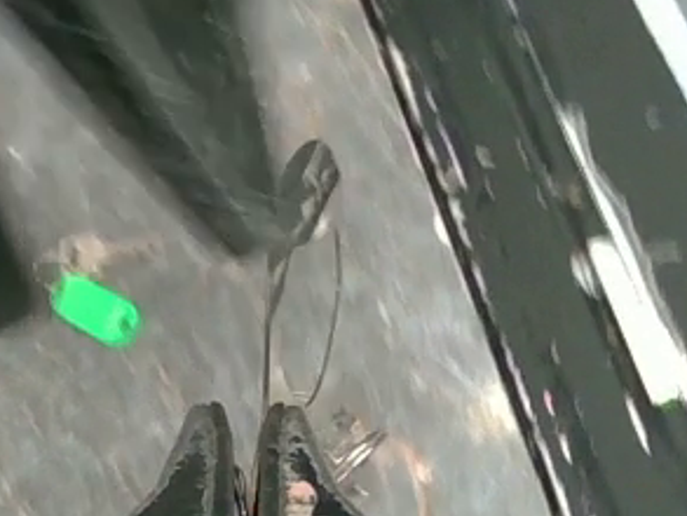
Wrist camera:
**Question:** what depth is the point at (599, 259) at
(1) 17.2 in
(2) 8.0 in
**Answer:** (1) 17.2 in

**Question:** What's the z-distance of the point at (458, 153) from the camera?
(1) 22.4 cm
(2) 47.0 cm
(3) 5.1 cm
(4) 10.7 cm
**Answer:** (2) 47.0 cm

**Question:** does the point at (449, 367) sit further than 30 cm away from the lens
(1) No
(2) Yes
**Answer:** (2) Yes

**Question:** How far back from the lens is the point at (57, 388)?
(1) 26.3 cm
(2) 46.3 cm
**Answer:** (2) 46.3 cm

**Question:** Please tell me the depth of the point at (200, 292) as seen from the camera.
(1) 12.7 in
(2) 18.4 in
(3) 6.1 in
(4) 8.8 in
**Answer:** (2) 18.4 in

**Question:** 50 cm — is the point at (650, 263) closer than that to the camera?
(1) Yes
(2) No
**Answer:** (1) Yes

